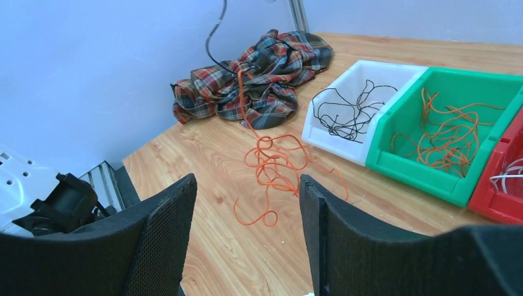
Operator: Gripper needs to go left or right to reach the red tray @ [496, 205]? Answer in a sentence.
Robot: Relative to my fingers, the red tray @ [496, 205] is on my right.
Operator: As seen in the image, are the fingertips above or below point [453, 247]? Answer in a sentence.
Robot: In the image, the fingertips are above point [453, 247].
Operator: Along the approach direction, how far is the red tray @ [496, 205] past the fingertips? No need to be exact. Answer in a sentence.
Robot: Along the gripper's pointing direction, the red tray @ [496, 205] lies ahead of the fingertips by 45mm.
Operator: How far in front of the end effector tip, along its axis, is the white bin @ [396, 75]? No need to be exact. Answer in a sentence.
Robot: In the gripper's forward direction, the gap from the tips to the white bin @ [396, 75] measures 287mm.
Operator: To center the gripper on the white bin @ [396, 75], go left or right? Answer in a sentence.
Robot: To center on the white bin @ [396, 75], the arm must translate right.
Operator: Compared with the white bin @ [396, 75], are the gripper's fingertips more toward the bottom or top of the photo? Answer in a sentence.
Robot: The gripper's fingertips are closer to the bottom edge than the white bin @ [396, 75].
